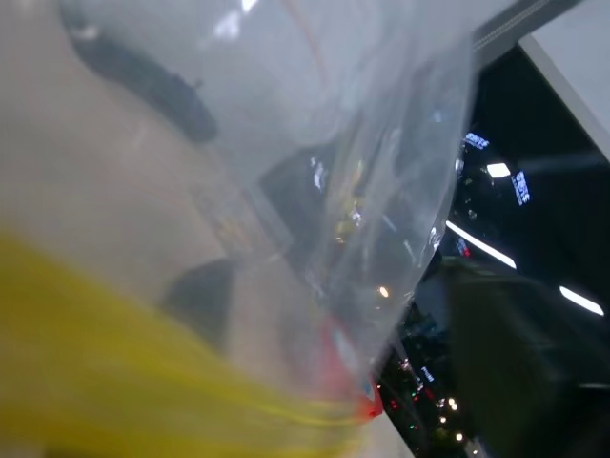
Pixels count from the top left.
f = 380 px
Prompt: what is distance of the spot at <526, 431> to the camera
Response: It's 2.9 in away.

Prompt: Roughly how far is the spot at <526, 431> from the spot at <573, 423> in the actual scene?
Response: Roughly 0.4 in in a straight line.

Prompt: Check: the spot at <573, 423> nearer than 1 in to camera?
Response: no

Prompt: Please report the distance between the lens and the spot at <518, 301>.
Response: Estimated at 3.0 in.

